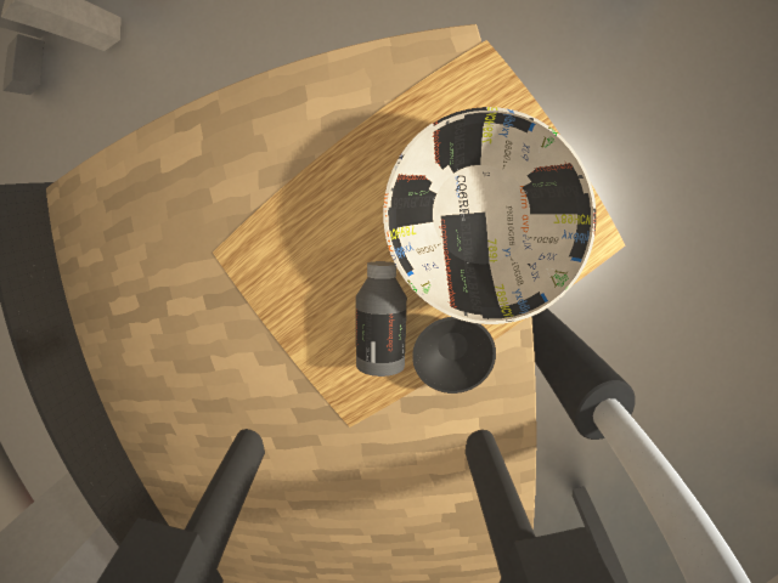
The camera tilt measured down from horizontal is 76°.
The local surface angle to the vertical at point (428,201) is 43°.
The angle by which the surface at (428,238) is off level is 50°.
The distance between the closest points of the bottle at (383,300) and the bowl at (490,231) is 2.1 centimetres.
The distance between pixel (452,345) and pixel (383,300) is 10.9 centimetres.
